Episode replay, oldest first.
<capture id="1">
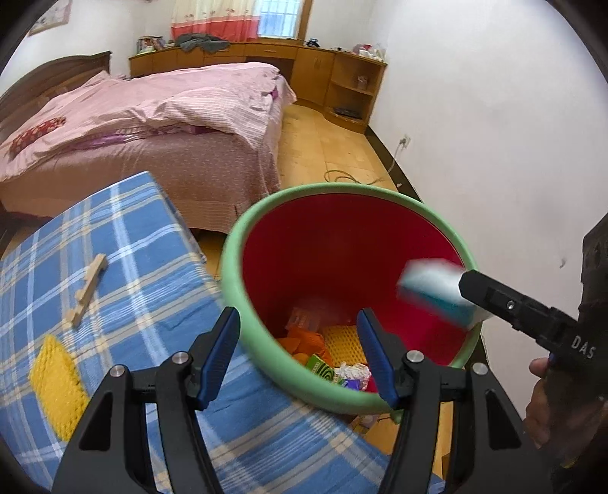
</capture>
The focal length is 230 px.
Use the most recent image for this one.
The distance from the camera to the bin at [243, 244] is eighteen centimetres.
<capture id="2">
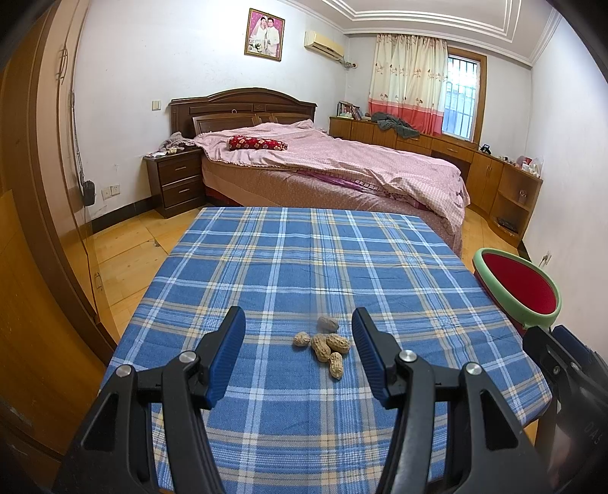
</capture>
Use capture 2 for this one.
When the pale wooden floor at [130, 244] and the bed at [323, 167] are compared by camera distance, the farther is the pale wooden floor.
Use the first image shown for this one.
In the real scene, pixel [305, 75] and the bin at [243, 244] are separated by two hundred eighty-three centimetres, point to point.
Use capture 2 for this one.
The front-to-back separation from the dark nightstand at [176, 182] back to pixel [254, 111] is sixty centimetres.
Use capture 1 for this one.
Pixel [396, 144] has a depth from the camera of one hundred fifty centimetres.
